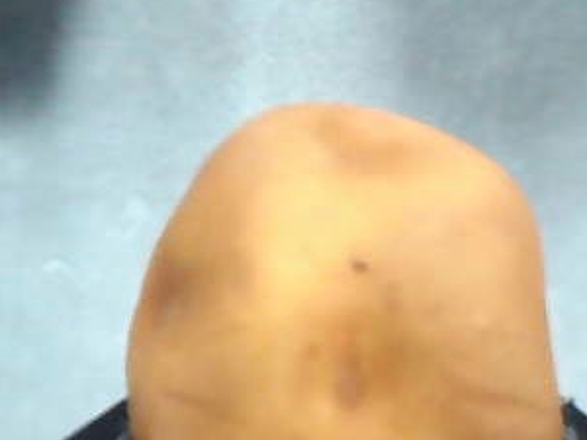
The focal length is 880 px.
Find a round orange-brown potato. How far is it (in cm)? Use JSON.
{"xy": [347, 419], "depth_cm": 10.0}
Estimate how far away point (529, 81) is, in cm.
25.6
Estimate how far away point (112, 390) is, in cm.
27.7
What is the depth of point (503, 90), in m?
0.258
